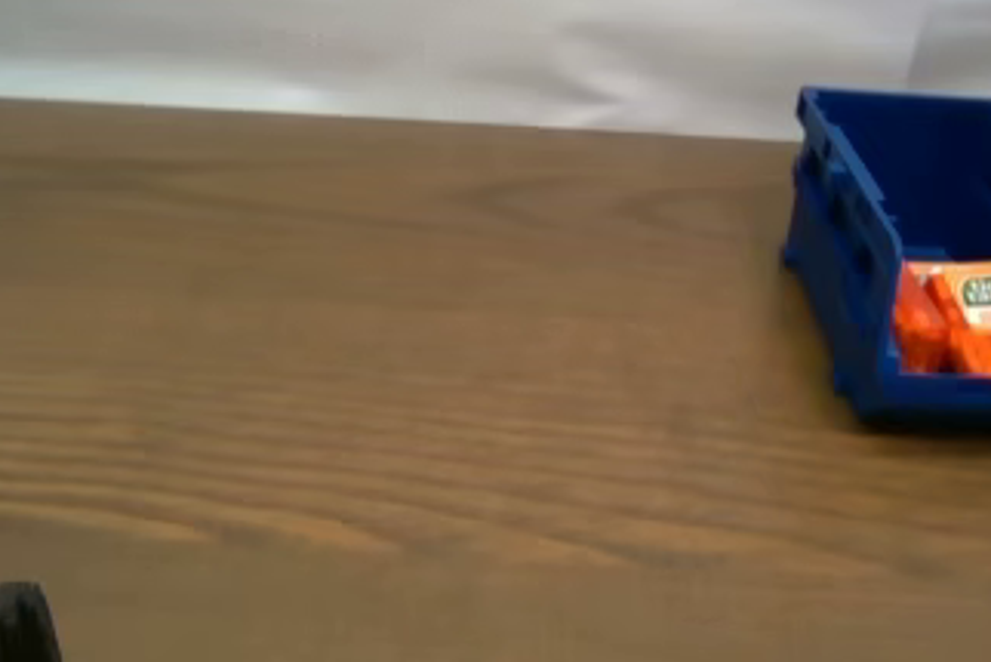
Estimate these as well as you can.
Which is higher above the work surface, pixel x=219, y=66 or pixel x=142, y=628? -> pixel x=219, y=66
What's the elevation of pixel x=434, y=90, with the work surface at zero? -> 2.0 centimeters
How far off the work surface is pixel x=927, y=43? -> 6.7 centimeters
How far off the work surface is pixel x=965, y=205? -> 3.1 centimeters
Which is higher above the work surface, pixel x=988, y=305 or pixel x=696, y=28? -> pixel x=696, y=28
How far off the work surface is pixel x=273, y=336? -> 0.0 centimeters
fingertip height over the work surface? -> 16.5 centimeters
